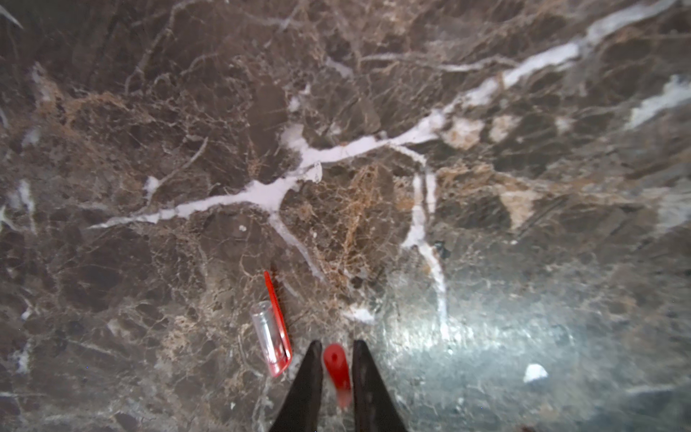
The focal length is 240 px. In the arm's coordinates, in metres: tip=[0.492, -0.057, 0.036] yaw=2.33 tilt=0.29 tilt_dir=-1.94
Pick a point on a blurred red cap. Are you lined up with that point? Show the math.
Blurred red cap: at (336, 364)
Where the gripper would land: (344, 316)
Gap right in the picture ≈ -0.004 m
Gap up in the picture ≈ -0.026 m
Picture right, in the arm's axes = (cos(yaw), sin(yaw)) = (cos(2.33), sin(2.33)) = (-0.688, 0.725)
Picture up, in the arm's axes = (-sin(yaw), cos(yaw)) = (-0.725, -0.688)
Move = gap right · picture right + gap up · picture up = -0.004 · (-0.688, 0.725) + (-0.026) · (-0.725, -0.688) = (0.022, 0.015) m
Target = tip + move = (0.492, -0.057) + (0.022, 0.015) = (0.514, -0.042) m
Length of the move = √(0.022² + 0.015²) = 0.027 m
Lined up (within 0.02 m)? 0.027 ≥ 0.02, so no
